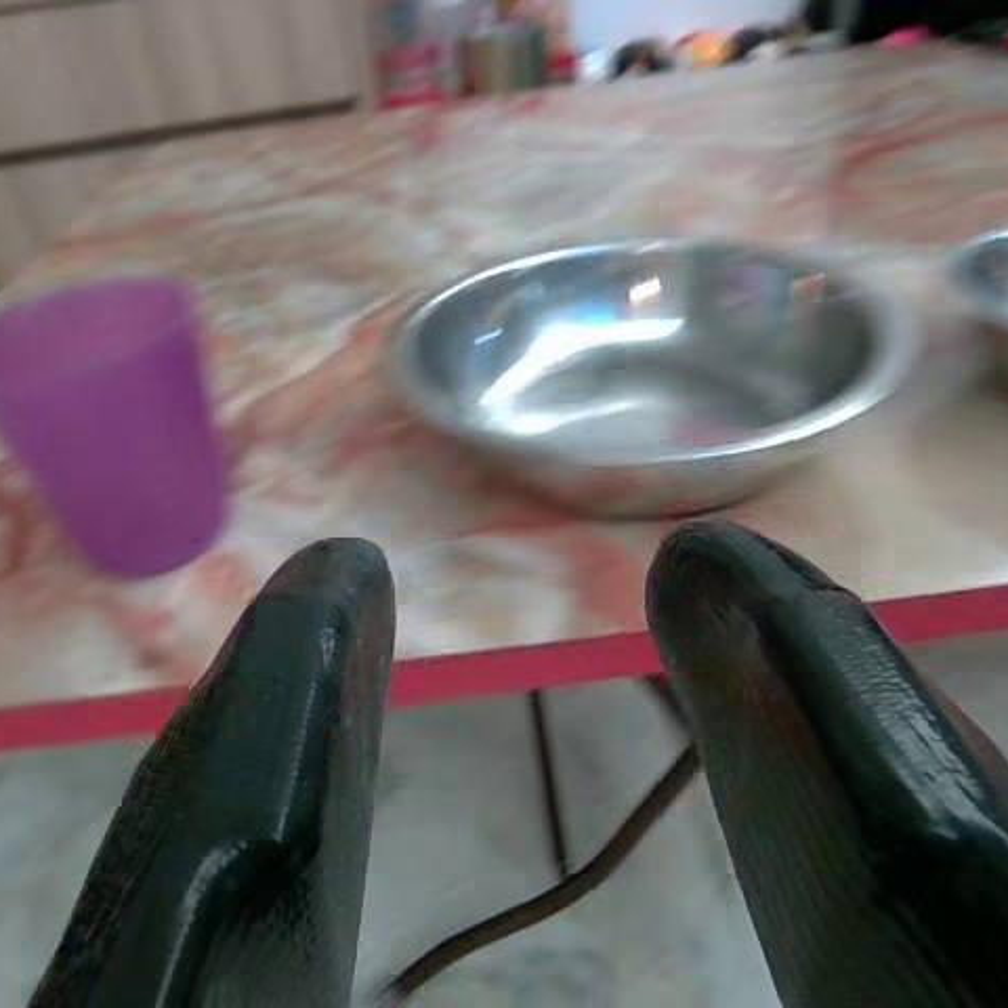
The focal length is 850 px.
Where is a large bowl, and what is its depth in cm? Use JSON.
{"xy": [656, 370], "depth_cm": 33.2}
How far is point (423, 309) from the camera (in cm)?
32.2
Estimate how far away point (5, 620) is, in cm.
27.2
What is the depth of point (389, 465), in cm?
31.7
